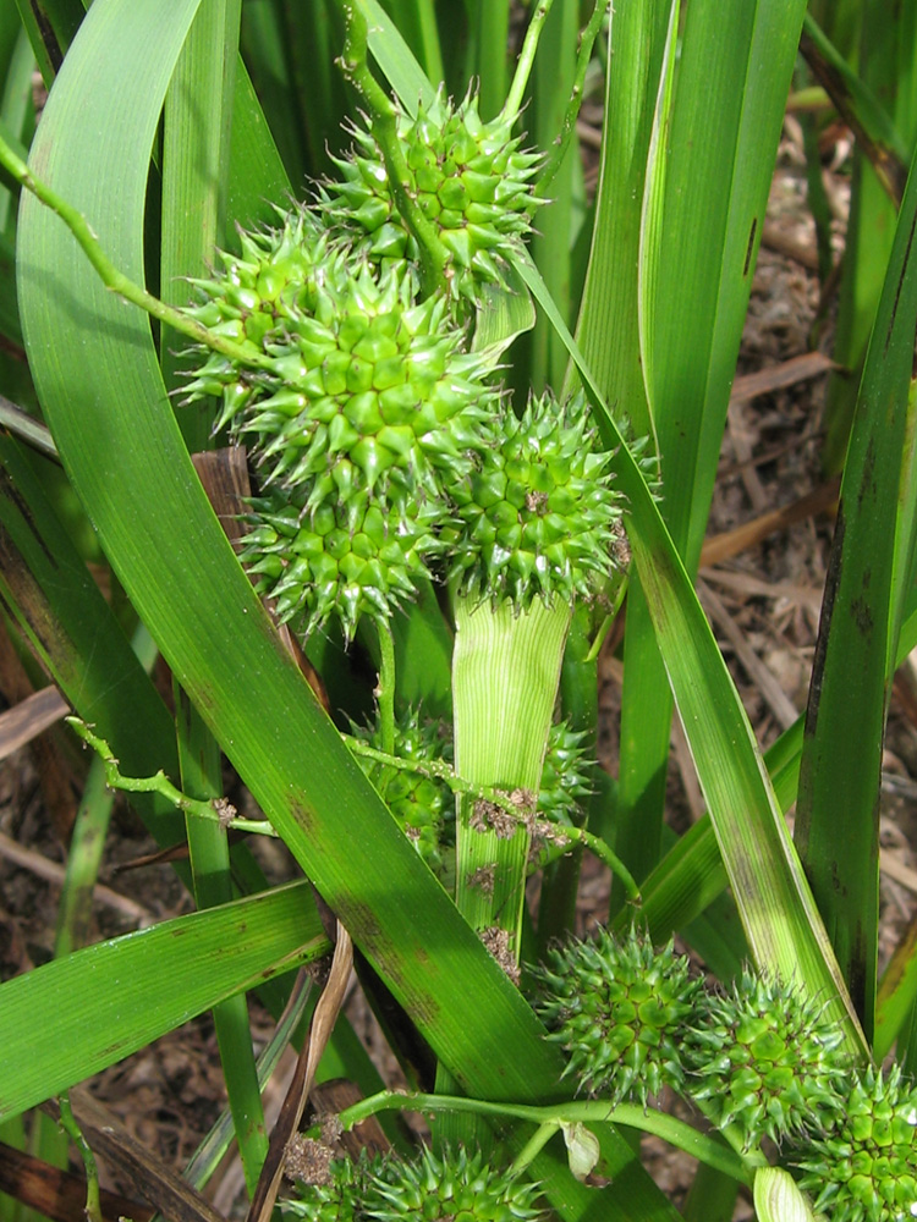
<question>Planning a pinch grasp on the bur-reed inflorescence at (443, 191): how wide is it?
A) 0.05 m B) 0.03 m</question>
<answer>B)</answer>
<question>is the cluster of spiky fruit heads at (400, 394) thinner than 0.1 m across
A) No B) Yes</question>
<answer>B)</answer>
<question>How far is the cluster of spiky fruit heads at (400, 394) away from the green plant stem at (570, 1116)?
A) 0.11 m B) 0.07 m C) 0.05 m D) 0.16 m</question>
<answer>A)</answer>
